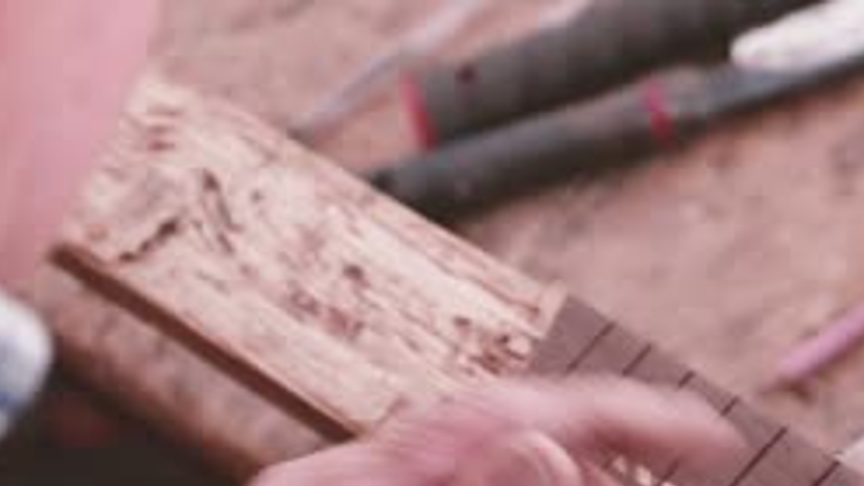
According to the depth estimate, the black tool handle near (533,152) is 117.4 centimetres from the camera.
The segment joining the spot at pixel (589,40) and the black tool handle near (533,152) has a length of 5.6 centimetres.
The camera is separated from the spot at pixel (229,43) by 124.3 centimetres.
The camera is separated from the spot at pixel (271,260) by 110.4 centimetres.
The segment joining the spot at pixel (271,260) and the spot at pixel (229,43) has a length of 17.4 centimetres.
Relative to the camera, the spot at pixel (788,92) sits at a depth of 118.5 centimetres.
